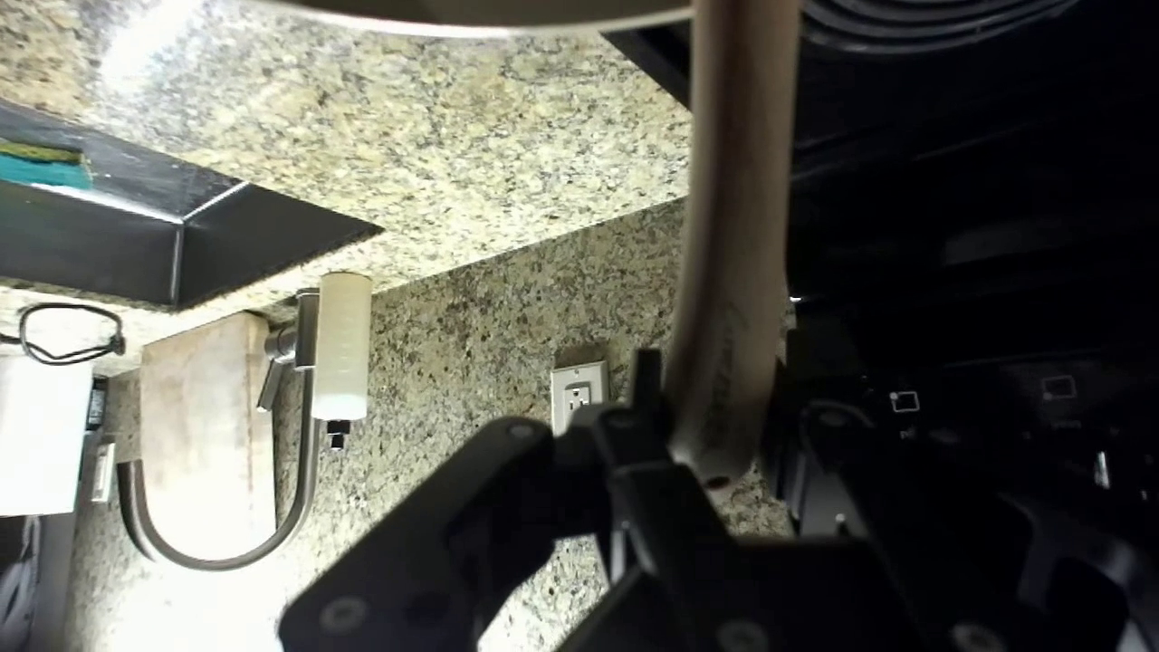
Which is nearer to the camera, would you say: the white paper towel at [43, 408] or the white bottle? the white bottle
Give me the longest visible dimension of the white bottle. 18.4 cm
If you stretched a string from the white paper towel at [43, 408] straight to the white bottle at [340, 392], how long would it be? 81.1 cm
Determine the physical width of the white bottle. 6.2 cm
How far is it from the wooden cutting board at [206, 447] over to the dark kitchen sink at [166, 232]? 34.1 cm
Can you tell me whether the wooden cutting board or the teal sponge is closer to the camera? the teal sponge
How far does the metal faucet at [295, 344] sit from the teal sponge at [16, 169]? 40.1 cm
